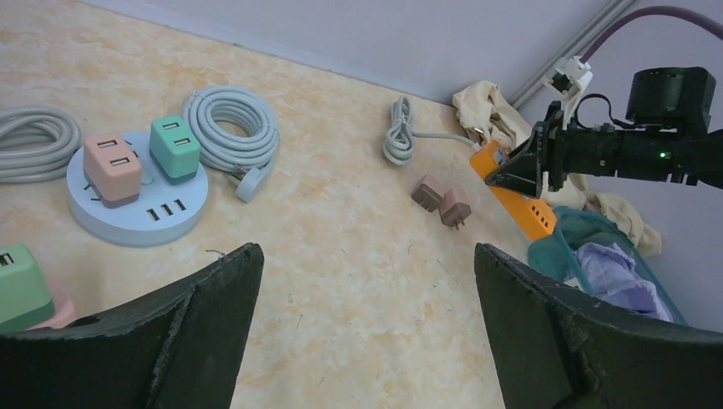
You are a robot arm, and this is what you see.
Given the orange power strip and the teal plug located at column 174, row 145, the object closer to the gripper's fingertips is the teal plug.
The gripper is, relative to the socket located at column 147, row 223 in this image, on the right.
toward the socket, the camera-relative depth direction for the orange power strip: closer
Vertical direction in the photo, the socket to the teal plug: up.
